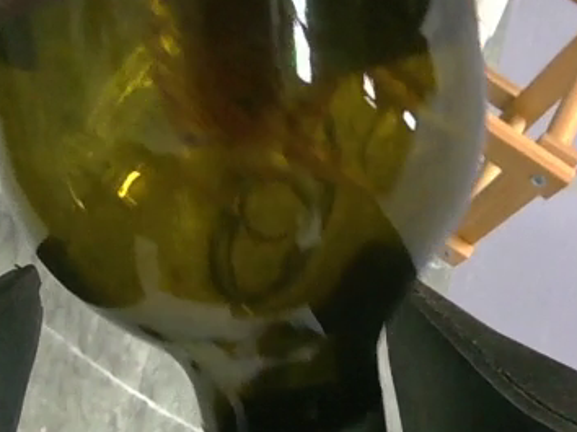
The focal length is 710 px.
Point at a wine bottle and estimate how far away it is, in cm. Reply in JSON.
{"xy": [220, 23], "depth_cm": 8.0}
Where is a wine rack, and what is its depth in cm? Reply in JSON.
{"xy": [527, 162], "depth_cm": 31.8}
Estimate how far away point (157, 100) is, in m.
0.08
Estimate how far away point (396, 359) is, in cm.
13.6
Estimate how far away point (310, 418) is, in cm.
10.0
